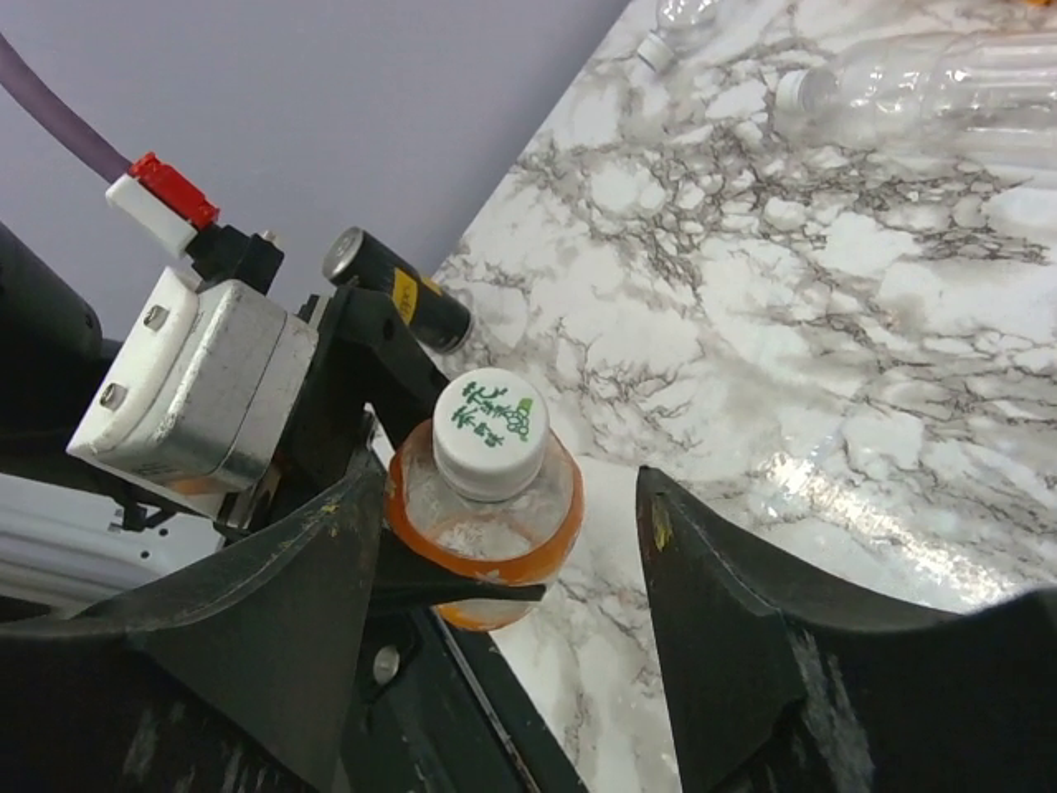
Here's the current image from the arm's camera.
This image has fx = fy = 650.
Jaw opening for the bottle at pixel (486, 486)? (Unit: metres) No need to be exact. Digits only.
0.06
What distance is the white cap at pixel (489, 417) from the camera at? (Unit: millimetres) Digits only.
164
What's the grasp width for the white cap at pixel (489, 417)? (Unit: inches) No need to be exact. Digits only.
1
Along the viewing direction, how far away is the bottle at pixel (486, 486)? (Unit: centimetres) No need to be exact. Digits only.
17
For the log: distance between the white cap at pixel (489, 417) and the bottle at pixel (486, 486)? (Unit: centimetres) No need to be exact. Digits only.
2
